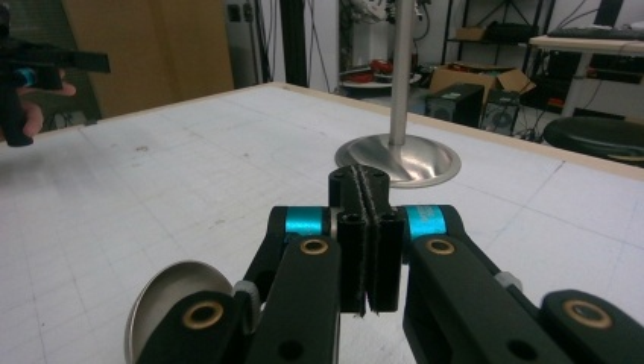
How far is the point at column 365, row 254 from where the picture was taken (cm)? Roughly 7.8 cm from the viewpoint.
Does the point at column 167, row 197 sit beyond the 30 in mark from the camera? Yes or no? No.
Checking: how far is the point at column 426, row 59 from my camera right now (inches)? About 130.3 in.
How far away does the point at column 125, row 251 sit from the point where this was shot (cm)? 26.8 cm or so.
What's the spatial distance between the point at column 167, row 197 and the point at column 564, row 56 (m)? Roughly 2.749 m.
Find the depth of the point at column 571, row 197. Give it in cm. Looks like 30.2 cm.
